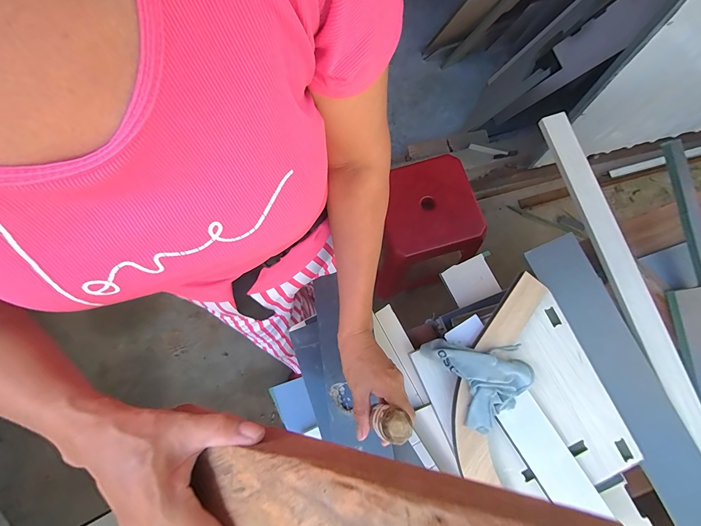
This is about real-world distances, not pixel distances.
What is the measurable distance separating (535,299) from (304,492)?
1.686ft

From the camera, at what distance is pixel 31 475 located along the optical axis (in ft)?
3.89

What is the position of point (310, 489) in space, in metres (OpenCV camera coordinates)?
(-0.021, 0.120, 0.175)

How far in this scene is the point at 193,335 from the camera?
1302mm

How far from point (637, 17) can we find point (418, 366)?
131.0cm

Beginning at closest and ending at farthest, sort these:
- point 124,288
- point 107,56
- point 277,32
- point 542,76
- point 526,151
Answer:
point 107,56
point 277,32
point 124,288
point 542,76
point 526,151

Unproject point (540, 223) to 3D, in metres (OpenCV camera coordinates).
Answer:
(0.787, -0.164, 1.364)

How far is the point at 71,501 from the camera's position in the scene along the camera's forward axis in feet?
3.88

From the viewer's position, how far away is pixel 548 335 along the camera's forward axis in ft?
1.94

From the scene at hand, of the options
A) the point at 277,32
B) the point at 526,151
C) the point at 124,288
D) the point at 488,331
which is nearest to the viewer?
the point at 277,32

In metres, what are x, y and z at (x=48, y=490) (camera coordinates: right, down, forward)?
(-1.077, 0.811, 1.174)

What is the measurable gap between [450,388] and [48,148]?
1.887 feet

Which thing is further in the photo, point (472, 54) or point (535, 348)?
point (472, 54)

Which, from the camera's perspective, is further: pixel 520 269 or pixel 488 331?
pixel 520 269

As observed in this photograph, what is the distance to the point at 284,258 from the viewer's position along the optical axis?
1.253 feet

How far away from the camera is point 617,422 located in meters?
0.57

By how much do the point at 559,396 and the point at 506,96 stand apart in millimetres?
1377

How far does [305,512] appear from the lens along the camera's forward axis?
172 millimetres

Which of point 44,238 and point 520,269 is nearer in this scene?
point 44,238

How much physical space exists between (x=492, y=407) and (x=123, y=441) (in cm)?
48.7

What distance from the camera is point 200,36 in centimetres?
14.3

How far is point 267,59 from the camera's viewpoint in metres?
0.17

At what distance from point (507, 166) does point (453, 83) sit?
63.9 cm
